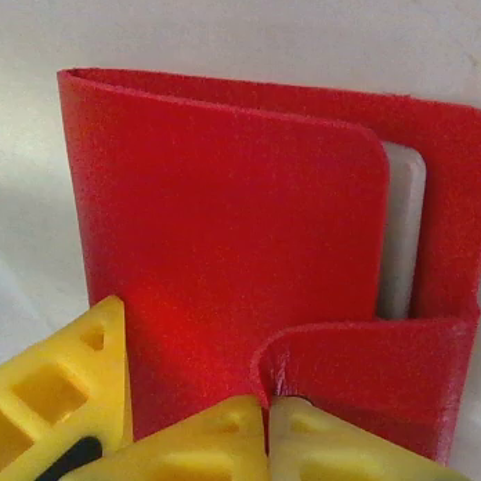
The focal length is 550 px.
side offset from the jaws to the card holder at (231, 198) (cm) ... left 0.6
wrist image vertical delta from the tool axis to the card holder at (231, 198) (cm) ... up 3.5
